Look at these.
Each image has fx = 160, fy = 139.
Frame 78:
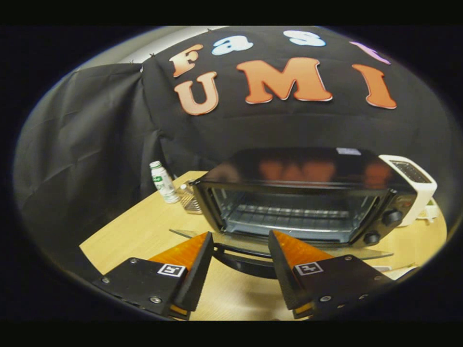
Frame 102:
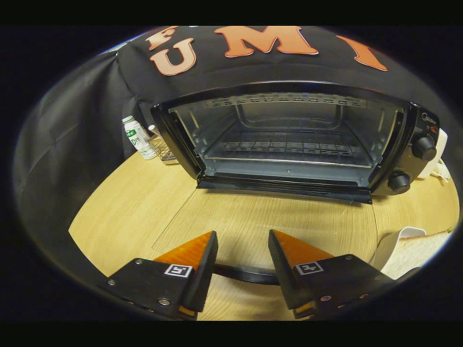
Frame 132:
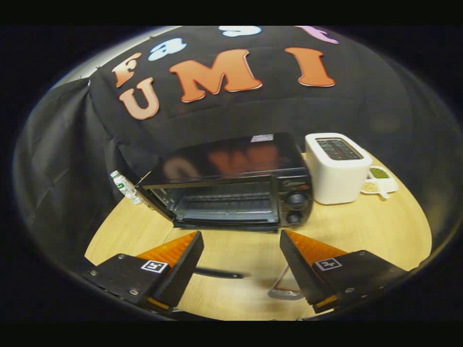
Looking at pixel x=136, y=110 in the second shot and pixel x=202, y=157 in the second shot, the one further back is pixel x=136, y=110 in the second shot.
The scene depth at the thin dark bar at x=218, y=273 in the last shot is 26cm.
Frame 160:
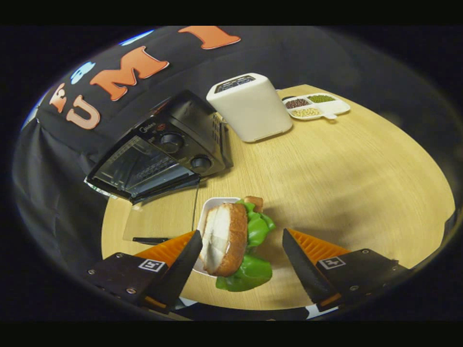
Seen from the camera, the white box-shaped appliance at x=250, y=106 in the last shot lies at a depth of 26cm.
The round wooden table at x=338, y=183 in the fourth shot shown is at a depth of 19cm.
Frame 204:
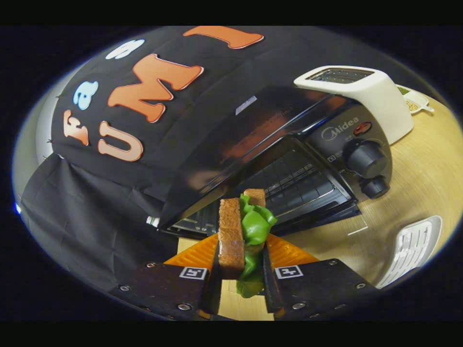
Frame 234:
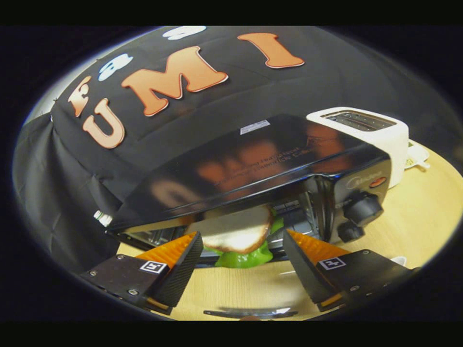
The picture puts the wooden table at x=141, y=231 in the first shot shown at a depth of 44cm.
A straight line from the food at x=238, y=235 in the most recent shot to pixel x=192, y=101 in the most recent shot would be 56cm long.
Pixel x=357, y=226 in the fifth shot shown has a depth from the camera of 15cm.
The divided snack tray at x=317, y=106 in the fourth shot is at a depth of 30cm.
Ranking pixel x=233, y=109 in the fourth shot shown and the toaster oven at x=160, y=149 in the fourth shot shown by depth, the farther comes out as pixel x=233, y=109 in the fourth shot shown.
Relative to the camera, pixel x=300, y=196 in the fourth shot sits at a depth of 21cm.
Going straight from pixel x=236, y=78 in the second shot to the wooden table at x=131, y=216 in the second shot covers 70cm.
